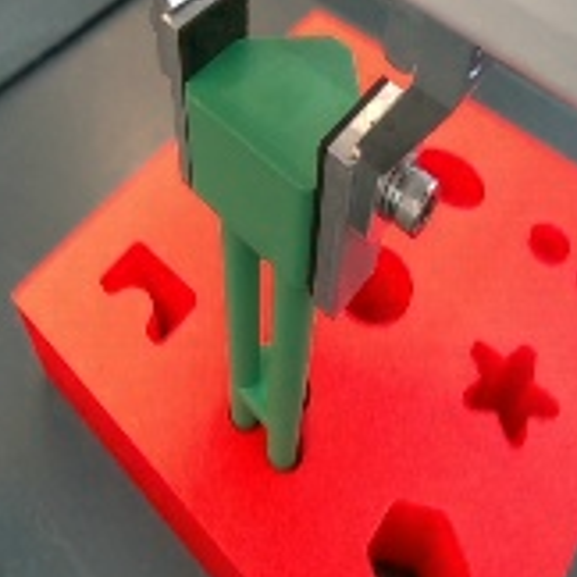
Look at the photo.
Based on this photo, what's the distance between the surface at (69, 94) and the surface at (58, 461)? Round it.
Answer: Roughly 22 centimeters.
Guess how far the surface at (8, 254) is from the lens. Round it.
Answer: Roughly 32 centimeters.
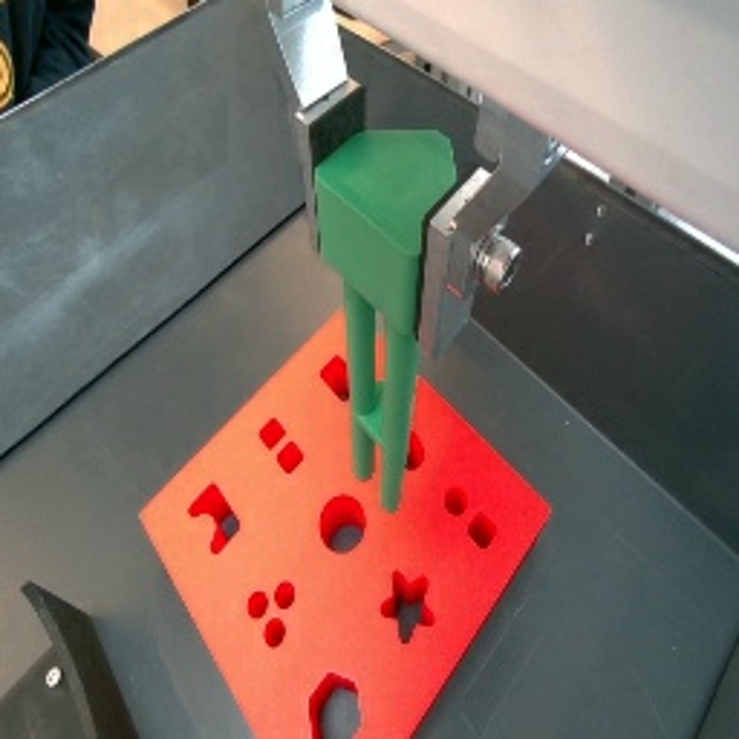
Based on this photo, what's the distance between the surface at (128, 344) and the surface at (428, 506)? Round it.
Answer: Roughly 35 centimeters.
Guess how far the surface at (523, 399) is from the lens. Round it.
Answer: Roughly 43 centimeters.
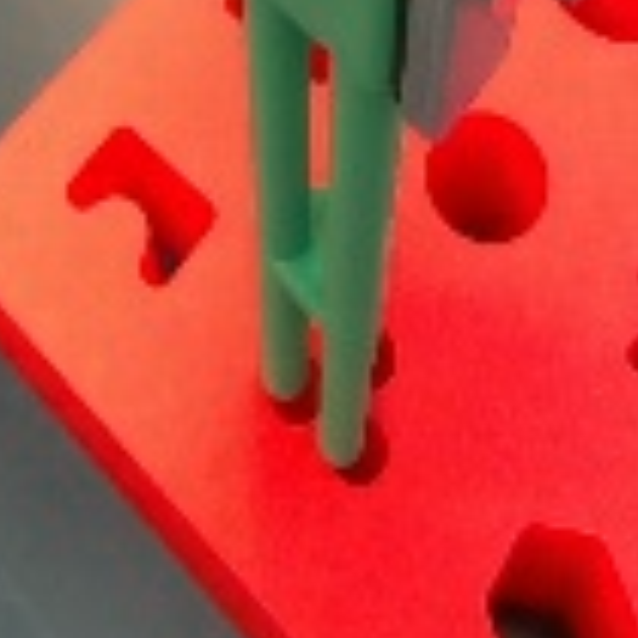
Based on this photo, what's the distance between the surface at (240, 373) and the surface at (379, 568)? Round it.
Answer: Roughly 5 centimeters.
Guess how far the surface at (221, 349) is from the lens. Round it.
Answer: Roughly 26 centimeters.
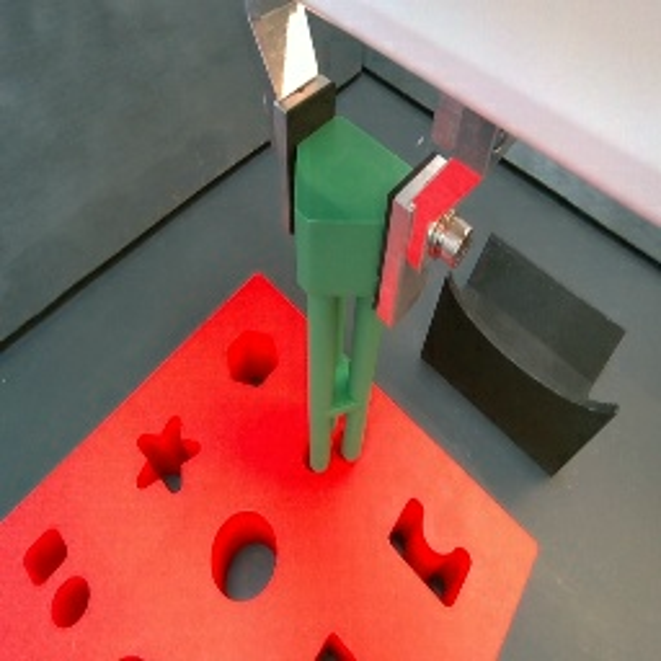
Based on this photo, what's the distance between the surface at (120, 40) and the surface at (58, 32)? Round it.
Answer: Roughly 5 centimeters.
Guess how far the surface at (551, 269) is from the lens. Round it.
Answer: Roughly 39 centimeters.
